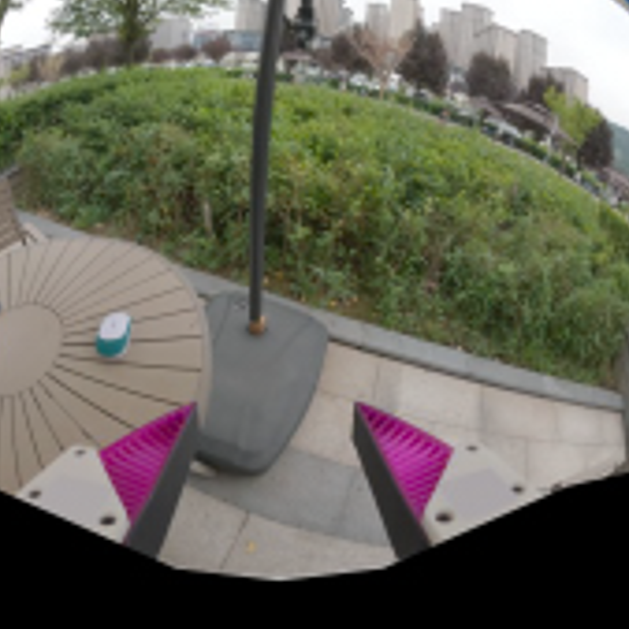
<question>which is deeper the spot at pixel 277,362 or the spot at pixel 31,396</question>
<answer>The spot at pixel 277,362 sits farther back.</answer>
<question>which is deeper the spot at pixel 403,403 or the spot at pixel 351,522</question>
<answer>The spot at pixel 403,403 sits farther back.</answer>
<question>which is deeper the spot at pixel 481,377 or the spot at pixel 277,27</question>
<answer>The spot at pixel 481,377 sits farther back.</answer>
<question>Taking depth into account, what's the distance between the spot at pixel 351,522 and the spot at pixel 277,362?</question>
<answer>0.7 meters or so.</answer>
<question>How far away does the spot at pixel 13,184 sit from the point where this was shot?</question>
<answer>The camera is 1.9 meters from the spot at pixel 13,184.</answer>
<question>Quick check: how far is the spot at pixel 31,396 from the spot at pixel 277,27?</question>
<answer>Around 1.0 meters.</answer>
